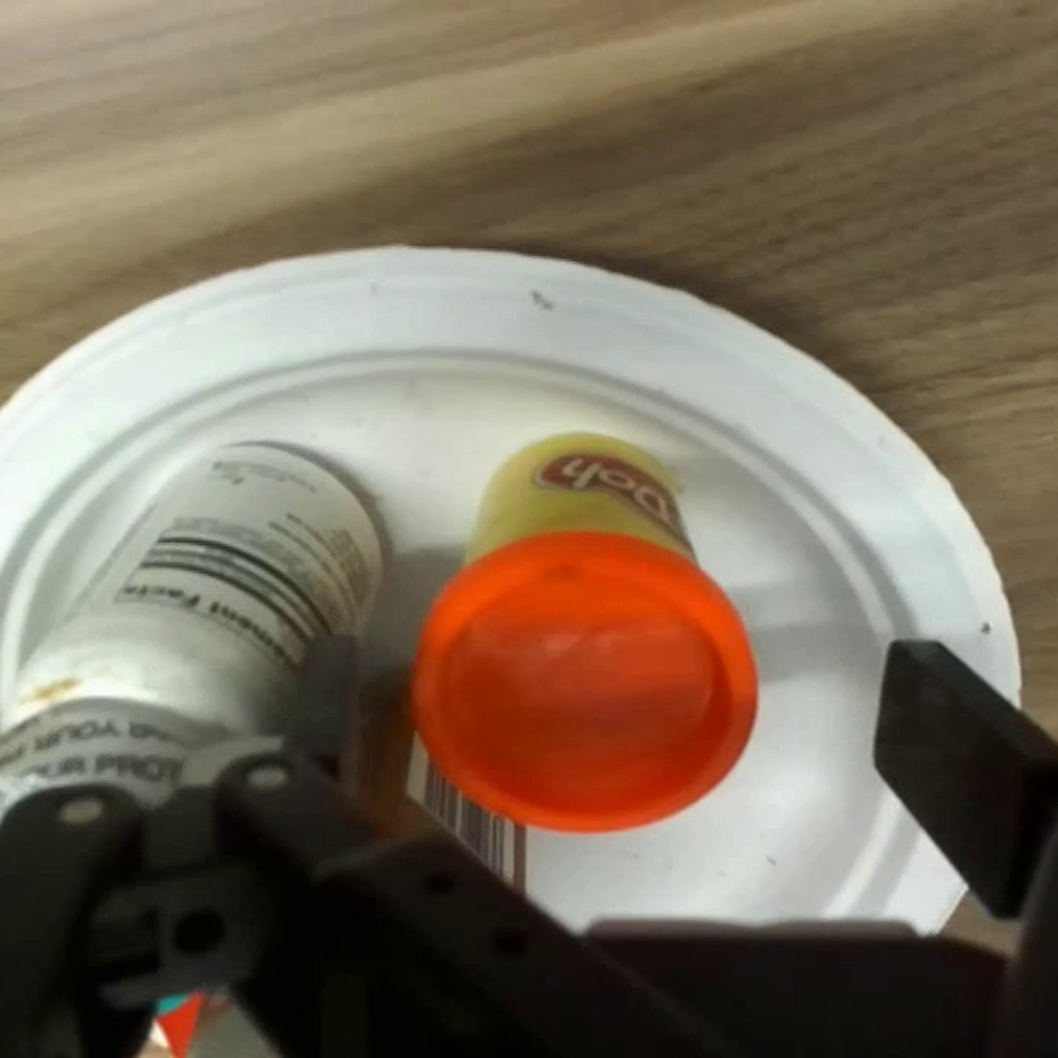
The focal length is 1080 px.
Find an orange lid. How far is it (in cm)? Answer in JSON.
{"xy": [584, 681], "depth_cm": 16.1}
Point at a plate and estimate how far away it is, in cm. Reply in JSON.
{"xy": [400, 357], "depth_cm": 17.3}
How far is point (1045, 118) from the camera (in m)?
0.167
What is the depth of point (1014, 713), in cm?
13.4
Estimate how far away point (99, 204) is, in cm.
18.6
